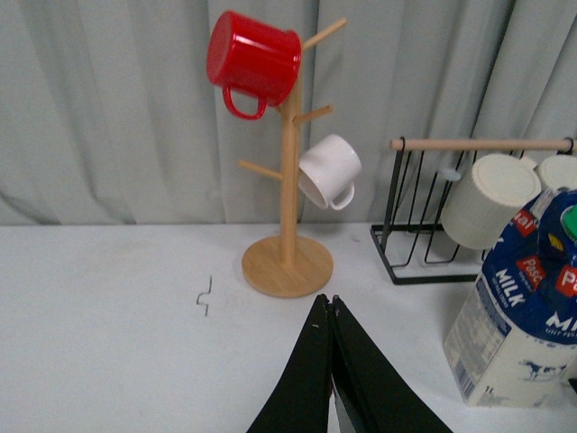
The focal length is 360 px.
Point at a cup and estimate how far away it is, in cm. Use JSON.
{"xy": [253, 58], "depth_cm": 31.3}
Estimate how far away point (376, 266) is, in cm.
51.8
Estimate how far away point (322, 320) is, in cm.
8.5
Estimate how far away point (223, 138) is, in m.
0.482
